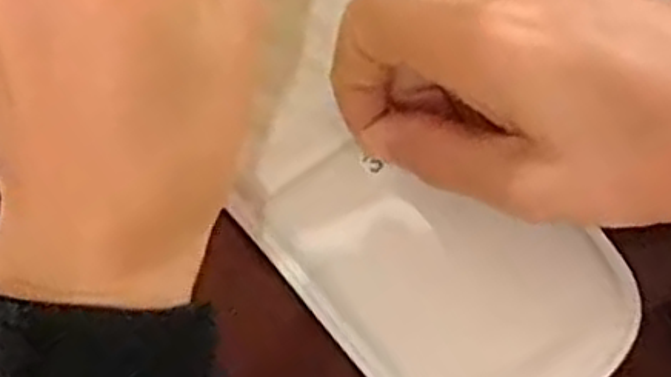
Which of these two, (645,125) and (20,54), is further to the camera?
(645,125)

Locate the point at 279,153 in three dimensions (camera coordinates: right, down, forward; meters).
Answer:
(-0.017, -0.011, 0.304)

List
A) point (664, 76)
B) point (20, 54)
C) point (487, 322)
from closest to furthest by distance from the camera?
point (20, 54) < point (664, 76) < point (487, 322)

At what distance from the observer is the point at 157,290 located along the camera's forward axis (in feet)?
0.724

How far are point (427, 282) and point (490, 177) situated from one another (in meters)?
0.040

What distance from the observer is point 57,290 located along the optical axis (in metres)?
0.217

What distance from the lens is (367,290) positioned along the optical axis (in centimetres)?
28.7

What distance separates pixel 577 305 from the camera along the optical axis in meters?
0.285

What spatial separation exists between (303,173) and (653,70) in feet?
0.359

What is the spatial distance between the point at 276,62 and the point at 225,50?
0.101 meters

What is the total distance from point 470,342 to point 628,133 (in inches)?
3.03

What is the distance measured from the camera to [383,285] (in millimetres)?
287

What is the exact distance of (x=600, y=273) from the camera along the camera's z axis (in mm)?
290

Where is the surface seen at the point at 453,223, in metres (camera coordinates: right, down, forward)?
(0.035, 0.011, 0.293)

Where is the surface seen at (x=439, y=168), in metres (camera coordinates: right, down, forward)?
(0.029, -0.006, 0.278)

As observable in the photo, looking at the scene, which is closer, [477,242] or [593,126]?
[593,126]

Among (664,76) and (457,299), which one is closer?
(664,76)

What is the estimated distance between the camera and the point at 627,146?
0.247 m

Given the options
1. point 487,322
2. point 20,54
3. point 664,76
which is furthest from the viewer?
point 487,322

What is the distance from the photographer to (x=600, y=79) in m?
0.244

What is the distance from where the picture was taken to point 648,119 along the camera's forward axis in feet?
0.800

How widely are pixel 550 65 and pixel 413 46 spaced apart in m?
0.037

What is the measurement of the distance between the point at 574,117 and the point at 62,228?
12.8 cm
